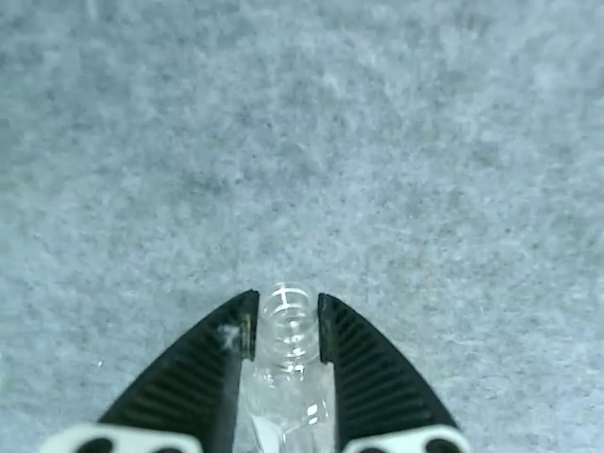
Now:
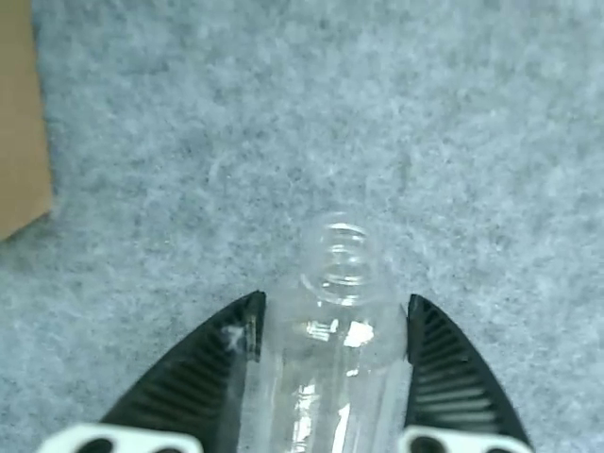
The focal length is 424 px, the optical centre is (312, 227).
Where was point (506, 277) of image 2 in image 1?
[489, 76]
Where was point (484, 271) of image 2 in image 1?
[458, 73]
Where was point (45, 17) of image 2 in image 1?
out of view
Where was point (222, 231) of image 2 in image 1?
[138, 86]
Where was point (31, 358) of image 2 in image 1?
[25, 257]
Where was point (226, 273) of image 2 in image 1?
[161, 136]
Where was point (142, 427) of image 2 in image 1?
on the gripper
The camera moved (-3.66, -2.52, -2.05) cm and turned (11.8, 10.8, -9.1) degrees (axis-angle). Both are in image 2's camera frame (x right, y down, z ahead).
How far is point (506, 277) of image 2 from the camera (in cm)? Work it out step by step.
Same point in image 1: (489, 76)
Lens distortion: small
Corrected for the turn = (489, 76) rotated by (-11.8, -10.8, 9.1) degrees = (408, 195)
Parallax in x = 408 - 506 = -98 px
Pixels from centre = 408 - 312 = 96 px
Depth = (focal length * move right - pixels from centre * move ahead) / parallax = (424 * (-3.66) - 96 * (-2.05)) / (-98) = (-1551.84 - (-196.8)) / (-98) = -1355.04 / (-98) = 13.8 cm
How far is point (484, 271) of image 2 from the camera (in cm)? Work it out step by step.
Same point in image 1: (458, 73)
Lens distortion: small
Corrected for the turn = (458, 73) rotated by (-11.8, -10.8, 9.1) degrees = (382, 187)
Parallax in x = 382 - 484 = -102 px
Pixels from centre = 382 - 312 = 70 px
Depth = (focal length * move right - pixels from centre * move ahead) / parallax = (424 * (-3.66) - 70 * (-2.05)) / (-102) = (-1551.84 - (-143.5)) / (-102) = -1408.34 / (-102) = 13.8 cm
